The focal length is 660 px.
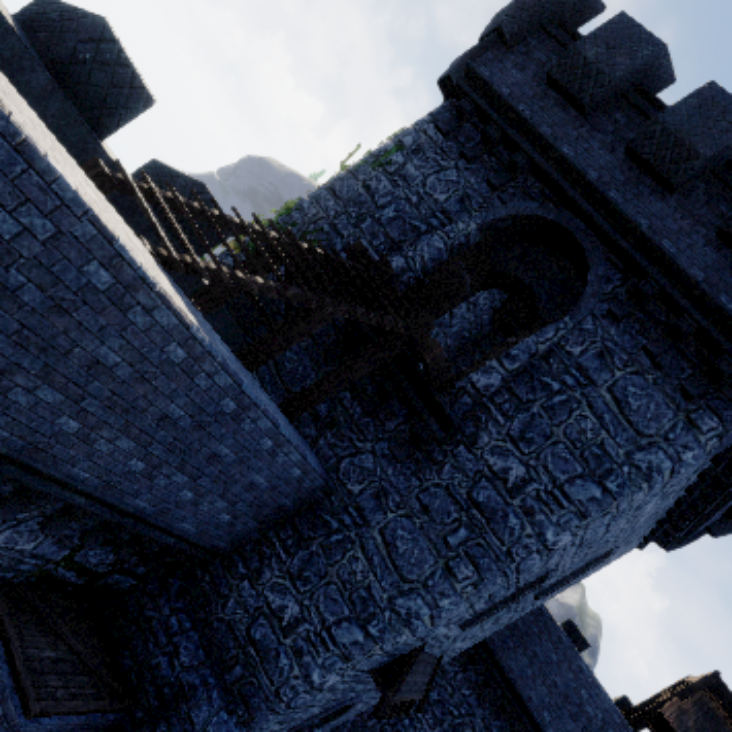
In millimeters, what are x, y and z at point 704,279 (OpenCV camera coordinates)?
(5991, -1426, 12828)

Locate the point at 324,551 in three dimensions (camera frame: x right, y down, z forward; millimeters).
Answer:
(-810, 3610, 12340)

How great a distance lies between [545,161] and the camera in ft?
48.6

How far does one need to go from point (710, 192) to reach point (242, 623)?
12.0 meters

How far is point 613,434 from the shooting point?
12324 millimetres

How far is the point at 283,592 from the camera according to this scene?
477 inches

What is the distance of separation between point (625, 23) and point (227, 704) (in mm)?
15563

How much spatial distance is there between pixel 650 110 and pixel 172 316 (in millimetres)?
11677

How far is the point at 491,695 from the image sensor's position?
22970 mm

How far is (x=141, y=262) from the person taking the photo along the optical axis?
6.31m

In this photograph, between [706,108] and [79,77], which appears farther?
[706,108]

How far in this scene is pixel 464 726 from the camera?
22641 mm

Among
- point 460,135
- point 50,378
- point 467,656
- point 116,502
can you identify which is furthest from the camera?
point 467,656

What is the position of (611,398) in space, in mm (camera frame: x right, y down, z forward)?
(4456, 696, 12634)

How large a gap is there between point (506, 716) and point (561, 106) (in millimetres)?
19354

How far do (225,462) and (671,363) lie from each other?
8302mm

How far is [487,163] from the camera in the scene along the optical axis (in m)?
15.6

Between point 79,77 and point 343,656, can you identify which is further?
point 343,656

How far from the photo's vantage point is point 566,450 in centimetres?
1235

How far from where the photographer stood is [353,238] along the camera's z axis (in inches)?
610

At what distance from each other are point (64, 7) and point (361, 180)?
803cm

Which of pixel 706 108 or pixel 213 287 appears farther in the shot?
pixel 706 108

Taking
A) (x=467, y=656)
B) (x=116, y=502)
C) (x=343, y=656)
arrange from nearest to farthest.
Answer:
(x=116, y=502)
(x=343, y=656)
(x=467, y=656)
